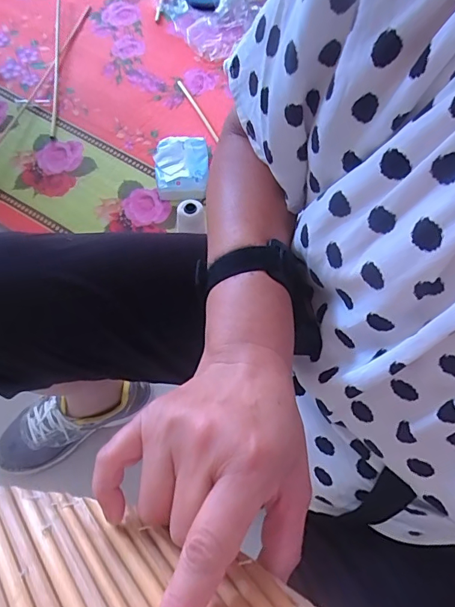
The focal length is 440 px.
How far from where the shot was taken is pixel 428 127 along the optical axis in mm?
203

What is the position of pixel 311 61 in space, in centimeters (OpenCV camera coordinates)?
(5.0, -14.3, 25.6)

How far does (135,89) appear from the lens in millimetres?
1025

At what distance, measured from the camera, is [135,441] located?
0.22m

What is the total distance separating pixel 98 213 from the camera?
0.89m

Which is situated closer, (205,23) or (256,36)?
(256,36)

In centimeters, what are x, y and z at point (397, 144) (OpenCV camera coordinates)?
(8.4, -7.9, 21.8)

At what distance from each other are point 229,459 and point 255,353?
0.08 metres

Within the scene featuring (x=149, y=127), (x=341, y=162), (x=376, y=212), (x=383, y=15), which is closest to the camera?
(x=383, y=15)

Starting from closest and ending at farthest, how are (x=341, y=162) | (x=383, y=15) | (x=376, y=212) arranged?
1. (x=383, y=15)
2. (x=376, y=212)
3. (x=341, y=162)

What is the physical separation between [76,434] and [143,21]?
3.416ft

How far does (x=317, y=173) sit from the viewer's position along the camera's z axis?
28.8cm

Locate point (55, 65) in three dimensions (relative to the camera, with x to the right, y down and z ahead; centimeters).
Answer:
(-41.8, -57.7, 102.6)

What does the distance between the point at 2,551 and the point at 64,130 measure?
0.94m

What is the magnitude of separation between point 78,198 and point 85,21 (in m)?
0.57

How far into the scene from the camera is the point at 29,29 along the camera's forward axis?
107.9 centimetres

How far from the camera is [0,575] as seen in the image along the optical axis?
0.20 meters

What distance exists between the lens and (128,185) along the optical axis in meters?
0.91

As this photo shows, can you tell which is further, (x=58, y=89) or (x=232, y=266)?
(x=58, y=89)

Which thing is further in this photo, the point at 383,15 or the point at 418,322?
the point at 418,322

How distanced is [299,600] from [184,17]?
1.27 meters

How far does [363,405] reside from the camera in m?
0.30

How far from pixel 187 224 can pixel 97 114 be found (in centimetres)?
43.4
